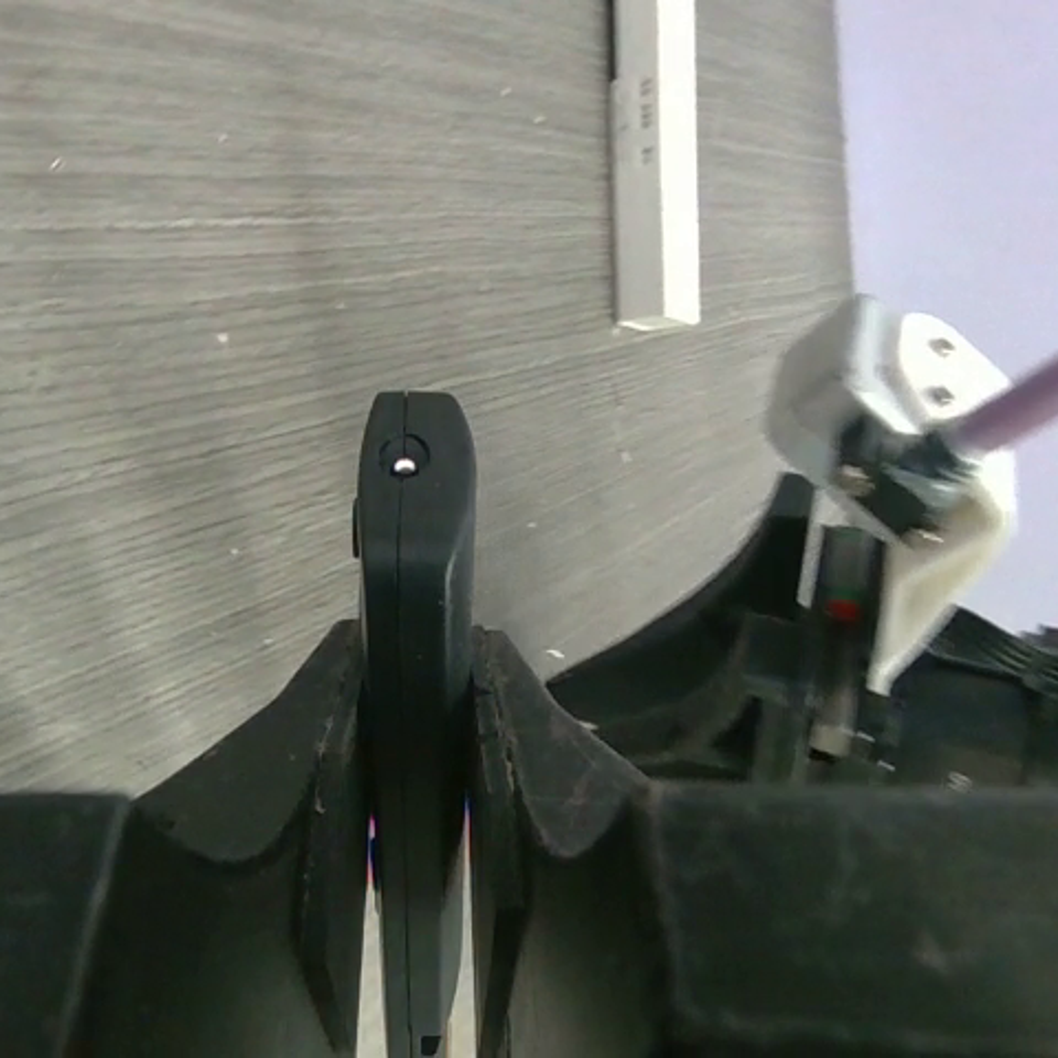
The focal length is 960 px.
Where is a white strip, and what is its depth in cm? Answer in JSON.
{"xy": [655, 166], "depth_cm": 38.2}
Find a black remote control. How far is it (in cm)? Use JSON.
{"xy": [417, 519], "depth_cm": 10.1}
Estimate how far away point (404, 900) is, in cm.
12.3
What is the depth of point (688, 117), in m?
0.393
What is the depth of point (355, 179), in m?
0.275
